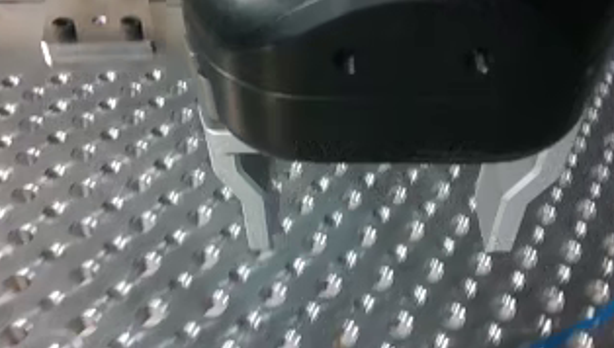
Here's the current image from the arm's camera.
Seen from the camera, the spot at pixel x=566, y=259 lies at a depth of 22.8 cm.
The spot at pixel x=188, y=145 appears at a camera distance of 25.4 cm.
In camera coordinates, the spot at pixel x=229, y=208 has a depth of 23.1 cm.
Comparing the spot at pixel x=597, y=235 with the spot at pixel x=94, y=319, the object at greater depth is the spot at pixel x=597, y=235.
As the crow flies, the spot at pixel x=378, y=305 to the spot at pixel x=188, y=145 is 10.7 cm.
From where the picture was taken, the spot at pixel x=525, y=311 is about 20.9 cm away.
